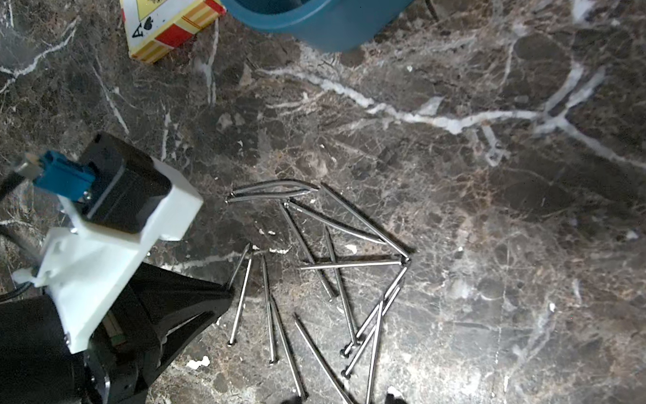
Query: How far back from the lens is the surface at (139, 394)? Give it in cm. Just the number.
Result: 18.3
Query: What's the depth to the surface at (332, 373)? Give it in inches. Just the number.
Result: 8.4
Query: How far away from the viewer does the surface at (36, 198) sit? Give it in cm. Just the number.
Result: 41.7
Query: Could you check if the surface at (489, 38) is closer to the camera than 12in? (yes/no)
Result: Yes
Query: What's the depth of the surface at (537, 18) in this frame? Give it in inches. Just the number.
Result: 6.1
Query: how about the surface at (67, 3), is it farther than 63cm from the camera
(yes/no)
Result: No
